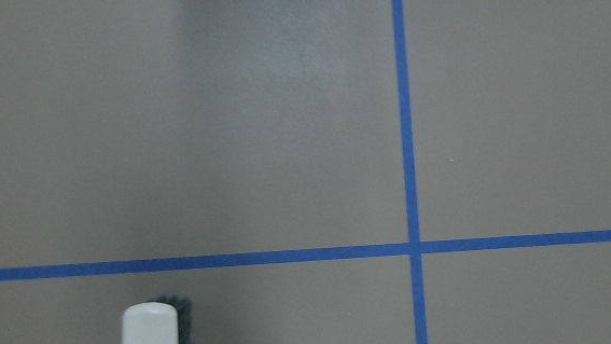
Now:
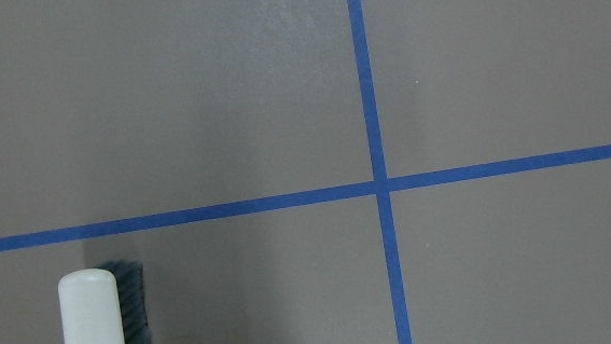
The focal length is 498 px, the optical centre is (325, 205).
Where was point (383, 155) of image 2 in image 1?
[417, 221]
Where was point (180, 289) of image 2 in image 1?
[224, 327]
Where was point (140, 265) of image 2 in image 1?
[190, 301]
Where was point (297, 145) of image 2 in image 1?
[343, 204]
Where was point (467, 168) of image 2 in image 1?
[490, 239]
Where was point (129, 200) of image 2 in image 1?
[186, 240]
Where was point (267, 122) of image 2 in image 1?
[318, 182]
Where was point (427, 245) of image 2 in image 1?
[451, 305]
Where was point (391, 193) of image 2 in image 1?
[423, 255]
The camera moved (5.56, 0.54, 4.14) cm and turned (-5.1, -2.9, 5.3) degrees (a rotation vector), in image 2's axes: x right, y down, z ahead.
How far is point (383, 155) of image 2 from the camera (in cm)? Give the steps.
Same point in image 1: (417, 221)
Lens distortion: small
Without the rotation = (417, 221) rotated by (5.1, 2.9, -5.3) degrees = (443, 167)
Shift in x = 443 - 383 = 60 px
Pixels from centre = 443 - 325 = 118 px
Depth = (focal length * move right - pixels from centre * move ahead) / shift = (498 * 5.56 - 118 * 4.14) / 60 = (2768.88 - 488.52) / 60 = 2280.36 / 60 = 38.0 cm
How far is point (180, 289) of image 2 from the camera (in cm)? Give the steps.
Same point in image 1: (224, 327)
Lens distortion: small
Without the rotation = (224, 327) rotated by (5.1, 2.9, -5.3) degrees = (261, 288)
Shift in x = 261 - 180 = 81 px
Pixels from centre = 261 - 325 = -64 px
Depth = (focal length * move right - pixels from centre * move ahead) / shift = (498 * 5.56 - (-64) * 4.14) / 81 = (2768.88 - (-264.96)) / 81 = 3033.84 / 81 = 37.5 cm
